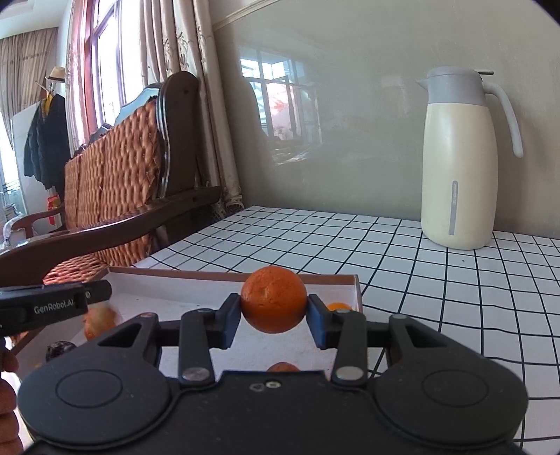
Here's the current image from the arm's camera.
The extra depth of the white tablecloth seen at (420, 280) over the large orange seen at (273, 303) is 150 mm.
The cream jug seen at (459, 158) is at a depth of 282 mm.
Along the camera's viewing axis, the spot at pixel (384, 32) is 359 mm out.
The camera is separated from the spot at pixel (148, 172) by 602 mm.
